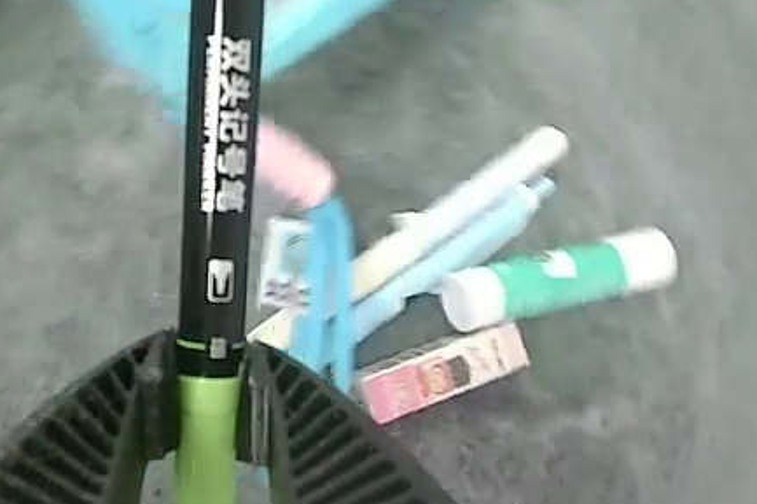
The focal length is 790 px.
Width across the green-and-white tube at pixel (572,275), please. I need it in mm. A rough figure will do.
Answer: 20 mm.
For the log: distance between the green-and-white tube at pixel (572,275) and the white pen at pixel (455,203) (mm)? A rough figure will do.
Answer: 45 mm.
